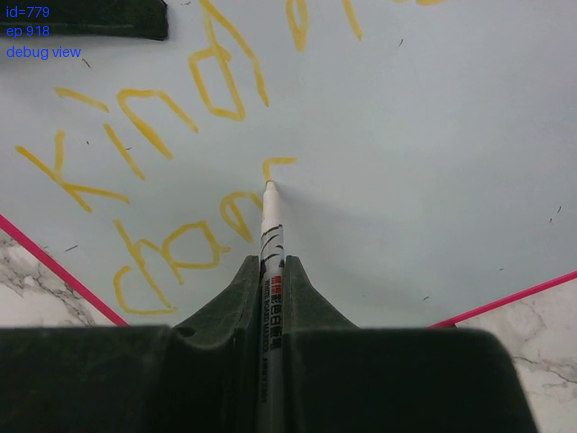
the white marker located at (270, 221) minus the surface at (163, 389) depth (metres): 0.12
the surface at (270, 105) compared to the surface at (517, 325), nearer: surface at (270, 105)
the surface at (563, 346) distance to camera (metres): 0.25
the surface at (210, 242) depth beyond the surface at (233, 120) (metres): 0.04
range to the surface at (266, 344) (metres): 0.10
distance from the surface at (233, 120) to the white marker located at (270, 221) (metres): 0.05
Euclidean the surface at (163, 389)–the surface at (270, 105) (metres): 0.14
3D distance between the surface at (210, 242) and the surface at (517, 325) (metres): 0.23
